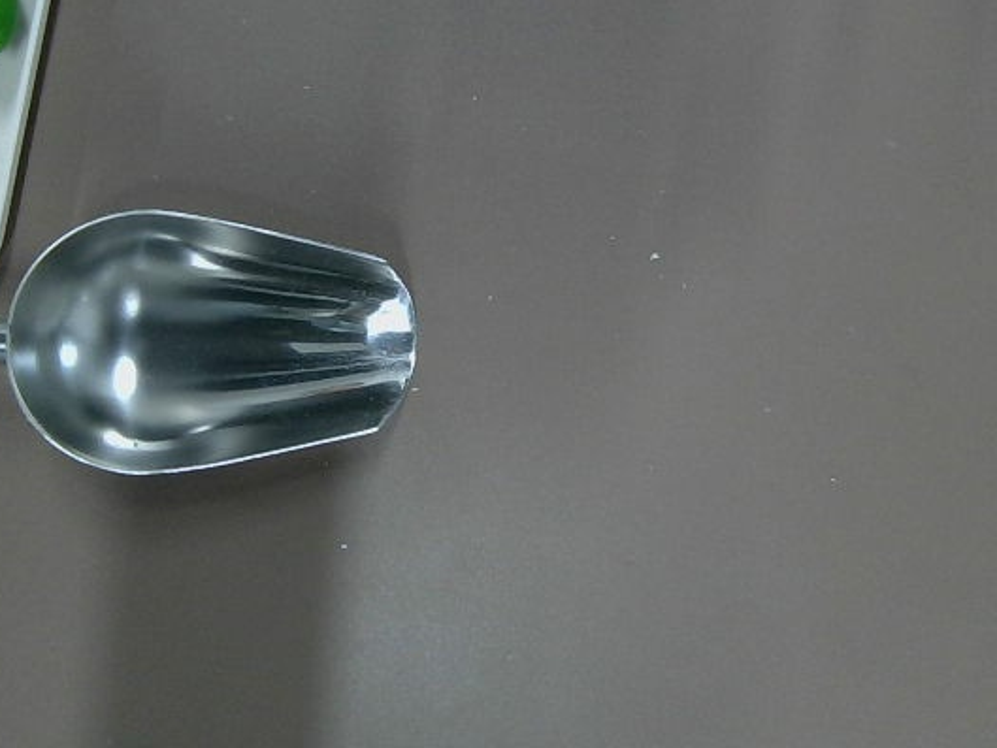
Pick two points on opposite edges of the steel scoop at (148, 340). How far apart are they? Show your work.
True size ≈ 9.7 cm
Edges: (148, 211), (148, 471)
Apparent size = 471 - 211 = 260 px
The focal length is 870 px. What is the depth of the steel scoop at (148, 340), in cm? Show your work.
Depth = focal length × true size / apparent size = 870 × 9.7 / 260 = 32.5 cm
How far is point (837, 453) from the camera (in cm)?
36.9
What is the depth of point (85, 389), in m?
0.330
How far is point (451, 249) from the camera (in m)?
0.365
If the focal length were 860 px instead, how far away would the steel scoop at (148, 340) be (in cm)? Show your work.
Depth = focal length × true size / apparent size = 860 × 9.7 / 260 = 32.1 cm
